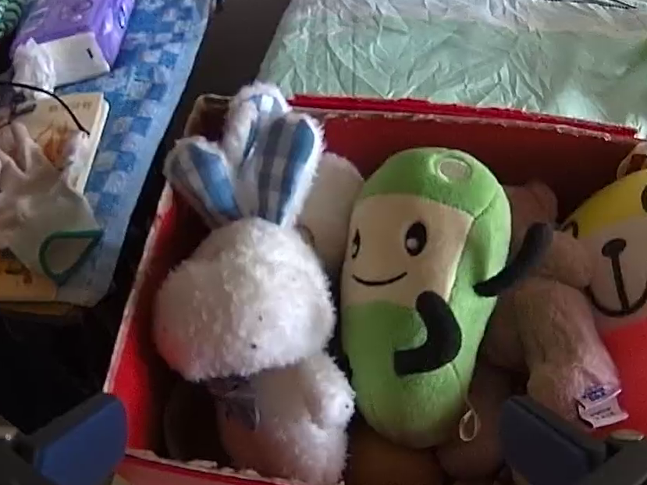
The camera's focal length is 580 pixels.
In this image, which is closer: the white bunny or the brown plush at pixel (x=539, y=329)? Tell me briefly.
The white bunny, I think.
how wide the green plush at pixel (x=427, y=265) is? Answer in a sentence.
That'd be about 6.9 centimetres.
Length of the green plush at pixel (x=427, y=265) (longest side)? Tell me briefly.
Estimated 12.2 centimetres.
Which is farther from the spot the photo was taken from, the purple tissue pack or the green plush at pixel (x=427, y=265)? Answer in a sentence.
The purple tissue pack is the farther one.
